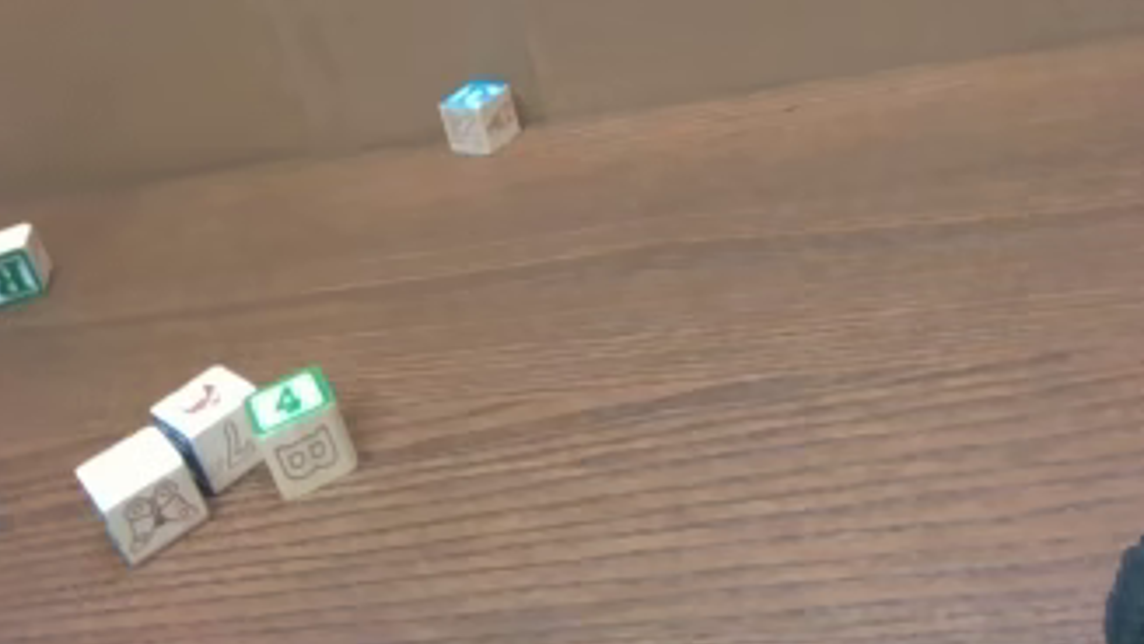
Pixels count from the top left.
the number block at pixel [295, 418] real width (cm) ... 2.8
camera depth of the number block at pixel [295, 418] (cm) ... 39.6
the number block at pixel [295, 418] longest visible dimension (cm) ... 4.0
